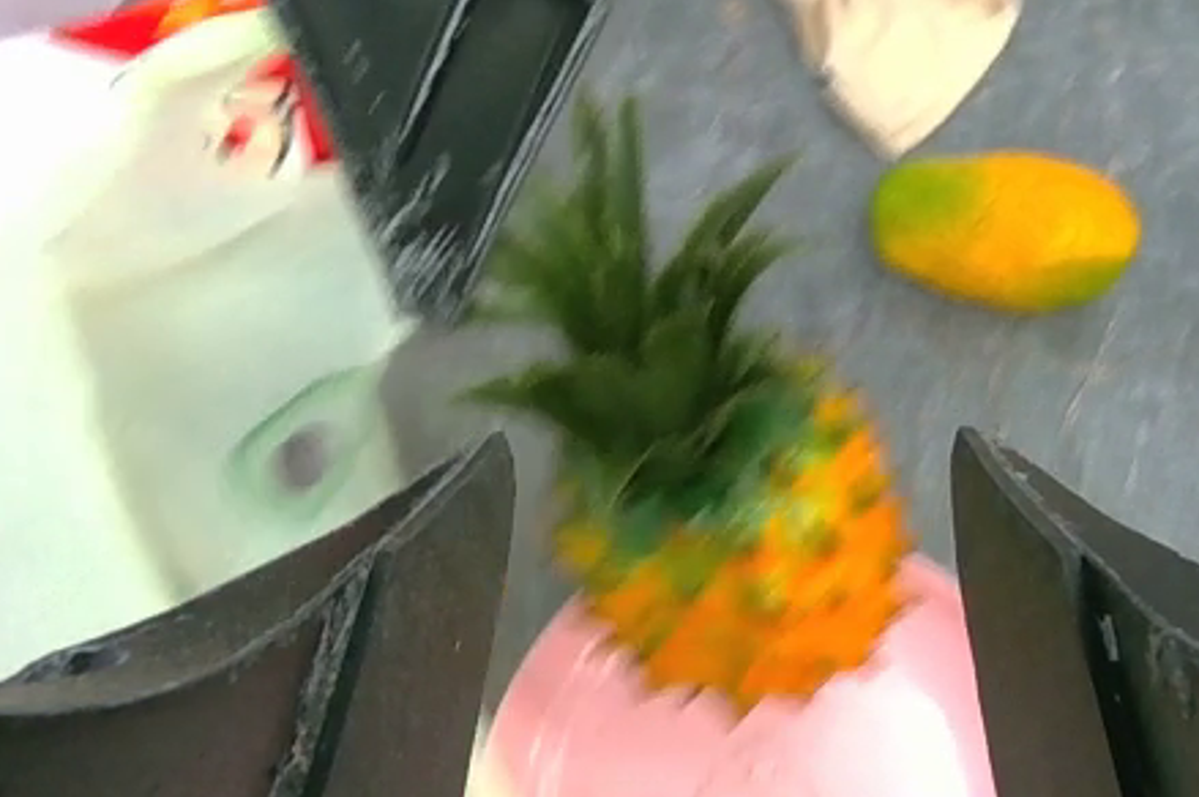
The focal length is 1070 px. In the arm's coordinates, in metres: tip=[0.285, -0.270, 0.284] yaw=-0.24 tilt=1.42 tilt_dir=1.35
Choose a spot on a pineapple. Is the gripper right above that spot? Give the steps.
Pineapple: at (730, 511)
Spot straight below the gripper: (821, 764)
Gap right in the image ≈ -0.014 m
Gap up in the image ≈ 0.038 m
Image right, in the arm's axes = (cos(yaw), sin(yaw)) = (cos(-0.24), sin(-0.24)) = (0.971, -0.238)
Image up, in the arm's axes = (-sin(yaw), cos(yaw)) = (0.238, 0.971)
Move = gap right × image right + gap up × image up = -0.014 × (0.971, -0.238) + 0.038 × (0.238, 0.971) = (-0.005, 0.040) m
Goal = tip + move = (0.285, -0.270) + (-0.005, 0.040) = (0.280, -0.230) m
Length of the move = √((-0.005)² + 0.040²) = 0.040 m
Lined up (within 0.02 m)? 0.040 ≥ 0.02, so no
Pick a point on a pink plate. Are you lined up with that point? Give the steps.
Pink plate: at (856, 792)
Spot straight below the gripper: (821, 764)
Gap right in the image ≈ 0.012 m
Gap up in the image ≈ -0.010 m
Image right, in the arm's axes = (cos(yaw), sin(yaw)) = (cos(-0.24), sin(-0.24)) = (0.971, -0.238)
Image up, in the arm's axes = (-sin(yaw), cos(yaw)) = (0.238, 0.971)
Move = gap right × image right + gap up × image up = 0.012 × (0.971, -0.238) + (-0.010) × (0.238, 0.971) = (0.009, -0.013) m
Goal = tip + move = (0.285, -0.270) + (0.009, -0.013) = (0.294, -0.283) m
Length of the move = √(0.009² + (-0.013)²) = 0.016 m
Lined up (within 0.02 m)? 0.016 < 0.02, so yes
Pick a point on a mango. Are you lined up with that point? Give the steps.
Mango: at (1009, 227)
Spot straight below the gripper: (821, 764)
Gap right in the image ≈ 0.085 m
Gap up in the image ≈ 0.189 m
Image right, in the arm's axes = (cos(yaw), sin(yaw)) = (cos(-0.24), sin(-0.24)) = (0.971, -0.238)
Image up, in the arm's axes = (-sin(yaw), cos(yaw)) = (0.238, 0.971)
Move = gap right × image right + gap up × image up = 0.085 × (0.971, -0.238) + 0.189 × (0.238, 0.971) = (0.128, 0.163) m
Goal = tip + move = (0.285, -0.270) + (0.128, 0.163) = (0.413, -0.107) m
Length of the move = √(0.128² + 0.163²) = 0.207 m
Lined up (within 0.02 m)? 0.207 ≥ 0.02, so no
